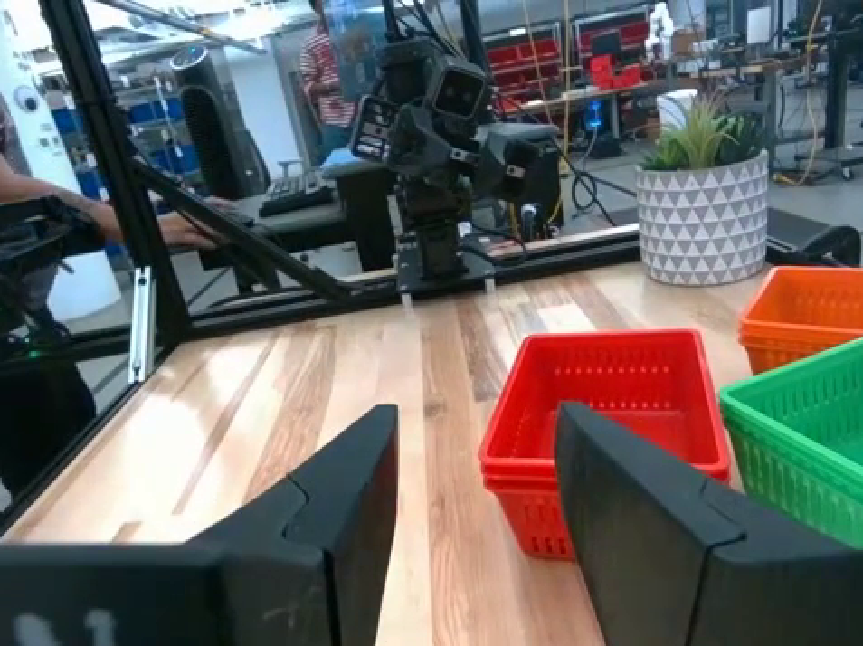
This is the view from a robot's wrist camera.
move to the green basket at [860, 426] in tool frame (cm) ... 25.8 to the right, 12.4 down and 21.4 forward
